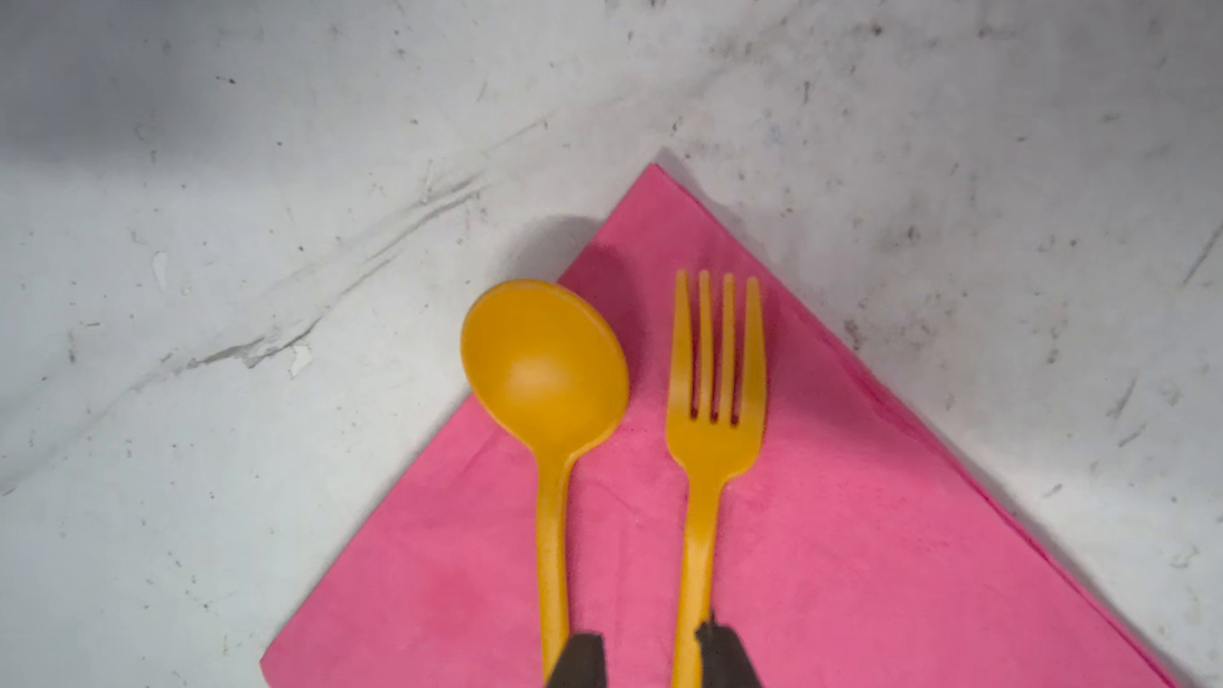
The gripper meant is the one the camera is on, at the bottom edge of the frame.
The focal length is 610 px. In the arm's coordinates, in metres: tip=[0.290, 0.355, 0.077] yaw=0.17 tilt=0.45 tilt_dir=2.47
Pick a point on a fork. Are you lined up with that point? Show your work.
Fork: at (714, 389)
Where the gripper would land: (703, 515)
Error right in the picture ≈ 0.002 m
Error up in the picture ≈ 0.027 m
Picture right, in the arm's axes = (cos(yaw), sin(yaw)) = (cos(0.17), sin(0.17)) = (0.986, 0.169)
Picture up, in the arm's axes = (-sin(yaw), cos(yaw)) = (-0.169, 0.986)
Move = error right × picture right + error up × picture up = 0.002 × (0.986, 0.169) + 0.027 × (-0.169, 0.986) = (-0.003, 0.027) m
Goal = tip + move = (0.290, 0.355) + (-0.003, 0.027) = (0.287, 0.382) m
Length of the move = √((-0.003)² + 0.027²) = 0.027 m
Lined up (within 0.02 m)? 0.027 ≥ 0.02, so no
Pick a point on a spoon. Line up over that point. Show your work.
Spoon: at (546, 375)
Where the gripper would land: (703, 515)
Error right in the picture ≈ -0.037 m
Error up in the picture ≈ 0.030 m
Picture right, in the arm's axes = (cos(yaw), sin(yaw)) = (cos(0.17), sin(0.17)) = (0.986, 0.169)
Picture up, in the arm's axes = (-sin(yaw), cos(yaw)) = (-0.169, 0.986)
Move = error right × picture right + error up × picture up = -0.037 × (0.986, 0.169) + 0.030 × (-0.169, 0.986) = (-0.042, 0.023) m
Goal = tip + move = (0.290, 0.355) + (-0.042, 0.023) = (0.248, 0.378) m
Length of the move = √((-0.042)² + 0.023²) = 0.048 m
Lined up to begin with (within 0.02 m)? 0.048 ≥ 0.02, so no
